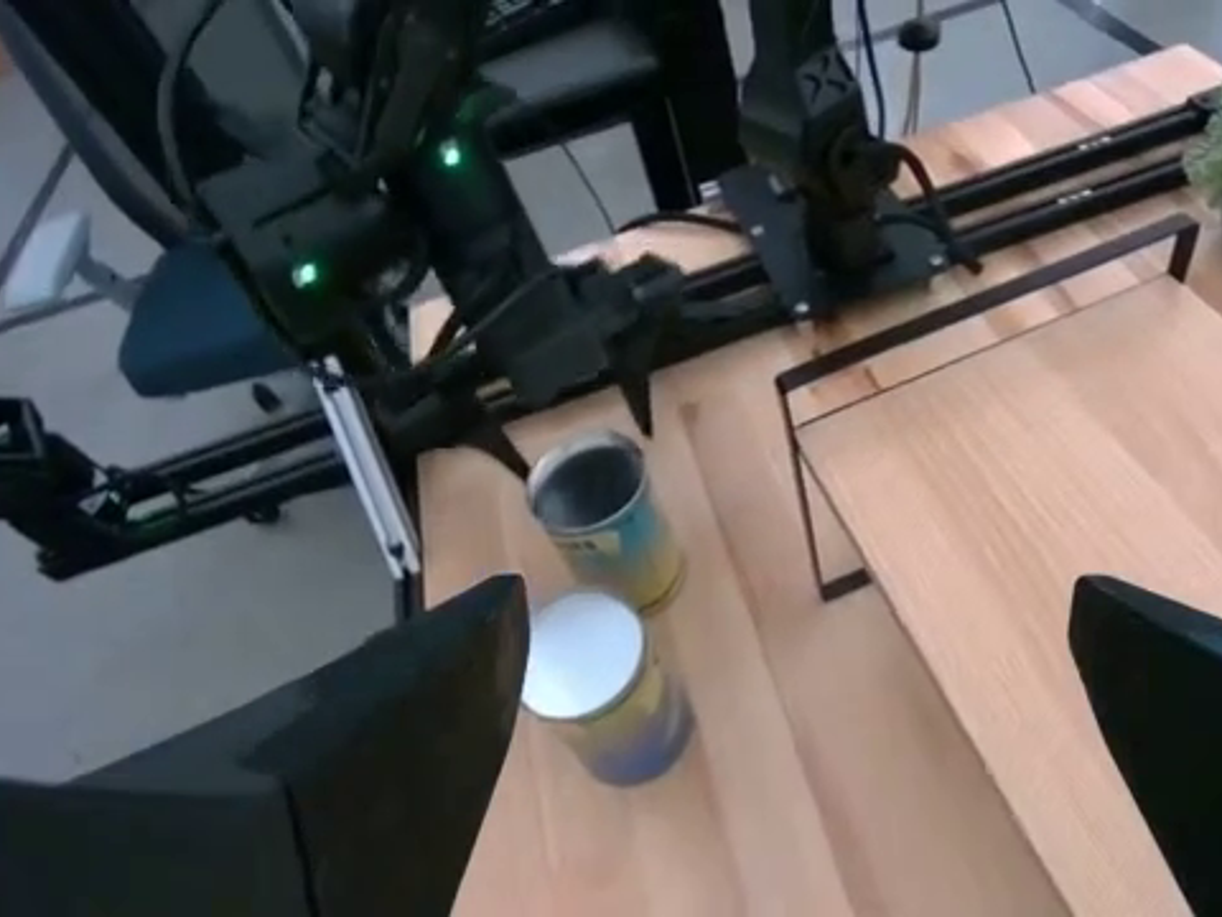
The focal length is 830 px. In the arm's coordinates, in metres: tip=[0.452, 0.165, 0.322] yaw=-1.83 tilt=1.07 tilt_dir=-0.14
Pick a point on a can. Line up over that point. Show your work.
Can: at (602, 689)
Where the gripper would land: below the picture
Offset right in the picture ≈ -0.122 m
Offset up in the picture ≈ 0.105 m
Picture right, in the arm's axes = (cos(yaw), sin(yaw)) = (cos(-1.83), sin(-1.83)) = (-0.256, -0.967)
Picture up, in the arm's axes = (-sin(yaw), cos(yaw)) = (0.967, -0.256)
Move = offset right × picture right + offset up × picture up = -0.122 × (-0.256, -0.967) + 0.105 × (0.967, -0.256) = (0.133, 0.091) m
Goal = tip + move = (0.452, 0.165) + (0.133, 0.091) = (0.585, 0.256) m
Length of the move = √(0.133² + 0.091²) = 0.161 m
Lined up already (within 0.02 m)? 0.161 ≥ 0.02, so no
